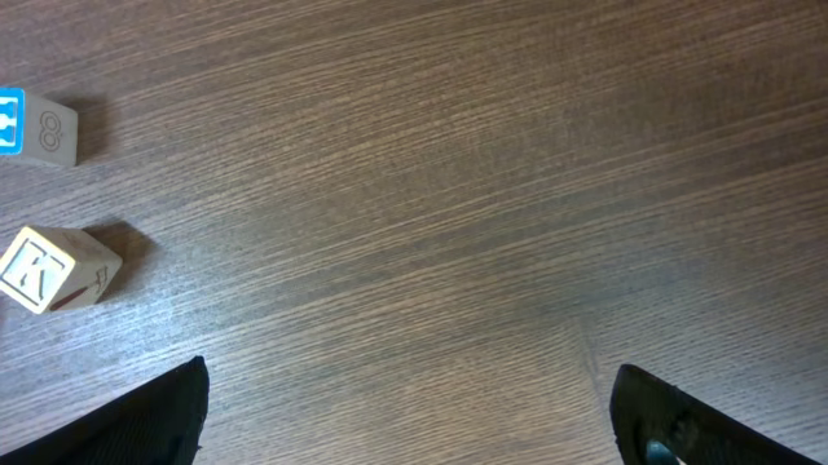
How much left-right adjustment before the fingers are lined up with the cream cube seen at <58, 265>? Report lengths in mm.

My estimate is 157 millimetres to the left.

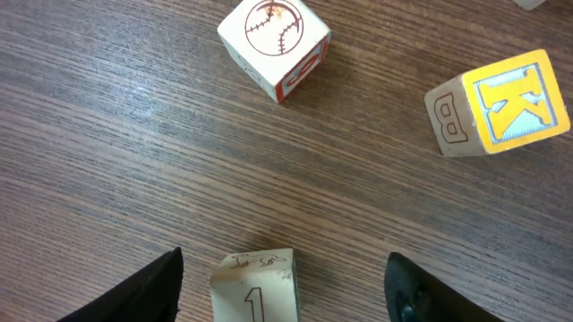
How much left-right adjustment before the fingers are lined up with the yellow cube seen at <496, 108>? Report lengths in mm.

My estimate is 74 millimetres to the right.

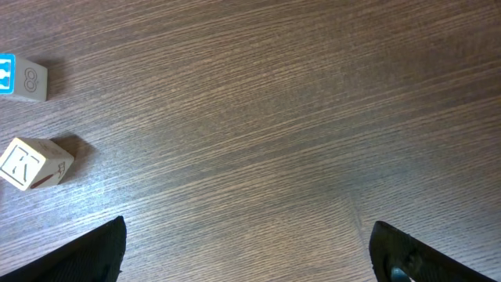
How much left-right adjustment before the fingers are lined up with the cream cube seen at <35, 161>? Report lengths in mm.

My estimate is 157 millimetres to the left.

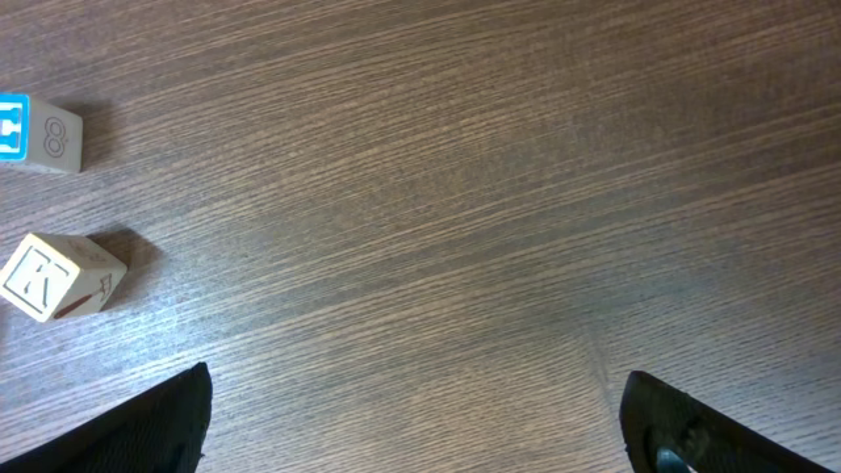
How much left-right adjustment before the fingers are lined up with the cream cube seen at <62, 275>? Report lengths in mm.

My estimate is 156 millimetres to the left.

